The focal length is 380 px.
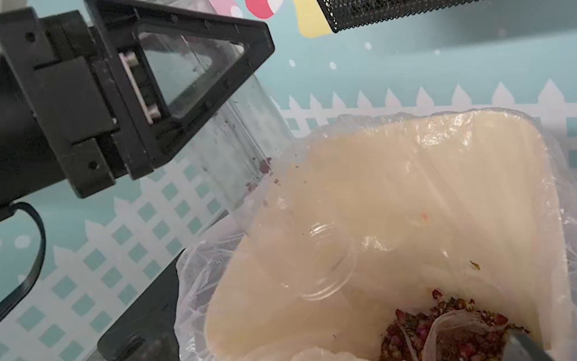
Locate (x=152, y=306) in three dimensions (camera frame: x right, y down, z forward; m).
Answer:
(-0.201, 0.177, 0.636)

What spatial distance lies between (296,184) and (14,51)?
0.706 ft

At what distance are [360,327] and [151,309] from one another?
0.39 metres

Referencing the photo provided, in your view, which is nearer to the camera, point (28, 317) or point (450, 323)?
point (450, 323)

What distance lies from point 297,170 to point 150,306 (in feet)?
1.39

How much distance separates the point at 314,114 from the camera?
0.78m

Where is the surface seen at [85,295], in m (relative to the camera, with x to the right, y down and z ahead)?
(-0.372, 0.196, 0.796)

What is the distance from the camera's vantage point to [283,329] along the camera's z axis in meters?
0.27

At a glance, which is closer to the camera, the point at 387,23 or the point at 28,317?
the point at 387,23

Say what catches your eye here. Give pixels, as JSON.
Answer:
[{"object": "jar", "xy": [229, 136]}, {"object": "clear round lid", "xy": [327, 259]}]

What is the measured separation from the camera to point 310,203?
13.14 inches

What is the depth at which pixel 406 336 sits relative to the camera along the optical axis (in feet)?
1.36

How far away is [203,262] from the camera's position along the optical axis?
0.28 metres

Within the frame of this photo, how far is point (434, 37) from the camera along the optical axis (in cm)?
51.2

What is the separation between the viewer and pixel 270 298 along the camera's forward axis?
0.27 m

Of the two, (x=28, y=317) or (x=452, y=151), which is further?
(x=28, y=317)

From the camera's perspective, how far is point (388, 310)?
0.42 m
